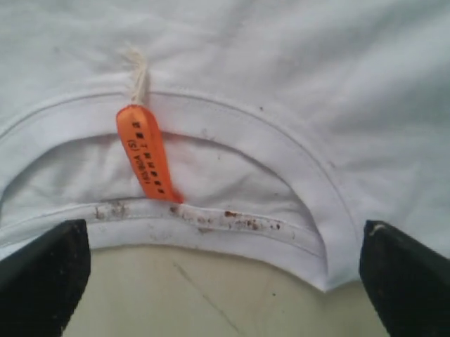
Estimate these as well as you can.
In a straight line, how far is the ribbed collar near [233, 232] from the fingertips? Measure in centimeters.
around 5.0 cm
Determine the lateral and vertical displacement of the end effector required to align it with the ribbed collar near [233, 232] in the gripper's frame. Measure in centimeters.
right: 0.3 cm; down: 2.4 cm
